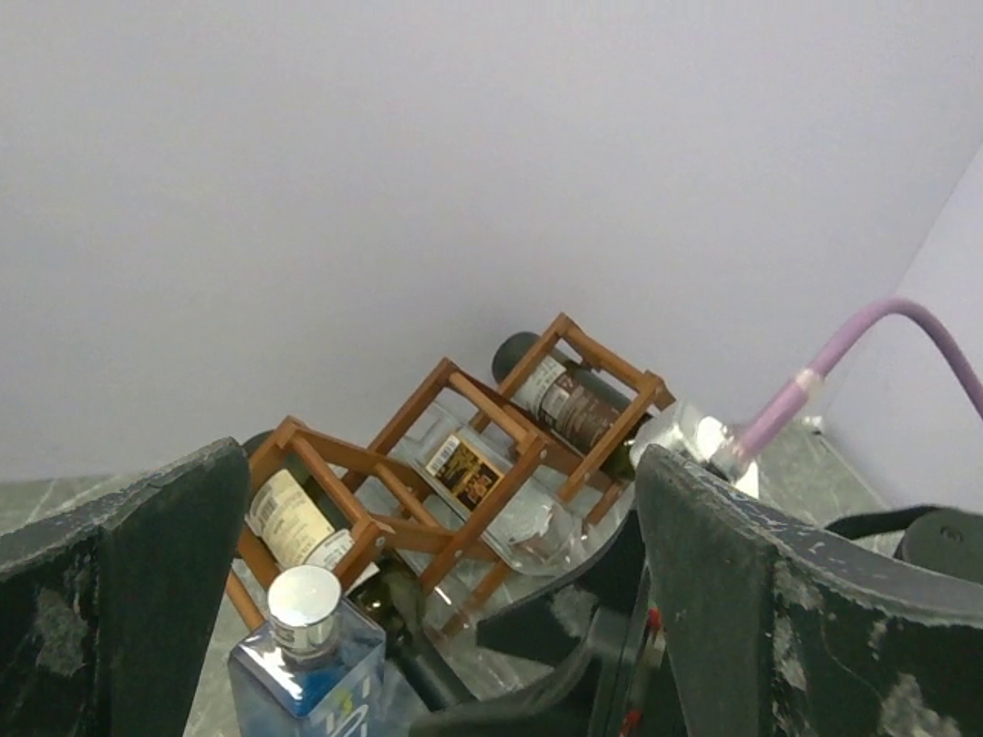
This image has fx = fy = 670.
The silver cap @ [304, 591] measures 3 cm across.
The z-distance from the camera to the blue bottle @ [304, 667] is 31 cm.
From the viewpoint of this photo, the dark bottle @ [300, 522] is 50 cm away.
